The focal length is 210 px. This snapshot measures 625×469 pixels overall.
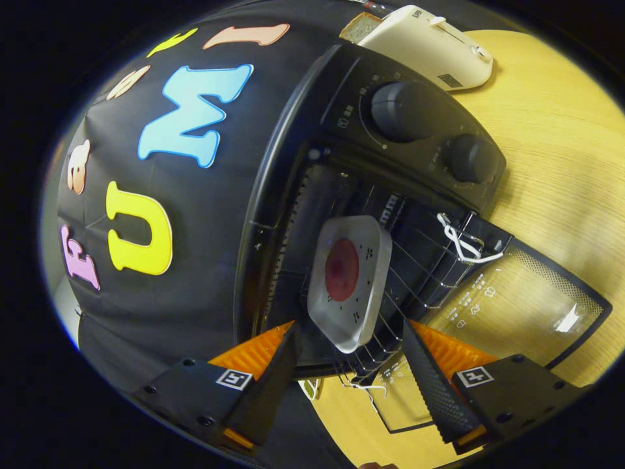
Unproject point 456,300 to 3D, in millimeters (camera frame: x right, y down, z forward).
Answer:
(136, 75, 157)

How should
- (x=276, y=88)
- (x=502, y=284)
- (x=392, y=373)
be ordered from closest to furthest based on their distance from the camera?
(x=502, y=284)
(x=392, y=373)
(x=276, y=88)

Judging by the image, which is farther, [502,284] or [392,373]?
[392,373]

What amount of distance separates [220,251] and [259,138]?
15.11 inches

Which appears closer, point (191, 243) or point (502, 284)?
point (502, 284)

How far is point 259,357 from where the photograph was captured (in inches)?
3.63

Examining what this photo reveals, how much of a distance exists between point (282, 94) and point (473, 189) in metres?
0.60

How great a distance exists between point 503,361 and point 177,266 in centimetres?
75.3

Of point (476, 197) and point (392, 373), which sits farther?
point (392, 373)

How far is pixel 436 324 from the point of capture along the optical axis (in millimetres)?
170

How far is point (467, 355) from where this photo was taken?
6.8 cm

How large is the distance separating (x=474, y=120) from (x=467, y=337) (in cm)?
20.7

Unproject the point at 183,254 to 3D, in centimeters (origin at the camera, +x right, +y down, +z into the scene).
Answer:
(-41.8, 6.7, 56.9)

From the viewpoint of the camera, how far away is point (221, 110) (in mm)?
452

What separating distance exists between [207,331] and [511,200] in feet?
3.10

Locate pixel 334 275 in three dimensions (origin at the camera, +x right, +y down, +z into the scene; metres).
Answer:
(0.025, 0.056, 0.242)

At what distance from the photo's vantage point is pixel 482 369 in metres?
0.05

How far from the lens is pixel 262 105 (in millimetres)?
473

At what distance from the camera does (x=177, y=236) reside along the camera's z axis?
549mm

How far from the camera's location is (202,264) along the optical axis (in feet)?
1.94

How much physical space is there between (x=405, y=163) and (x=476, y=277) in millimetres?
142

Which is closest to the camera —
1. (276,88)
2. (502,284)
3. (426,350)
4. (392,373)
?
(426,350)

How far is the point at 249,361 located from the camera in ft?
0.28
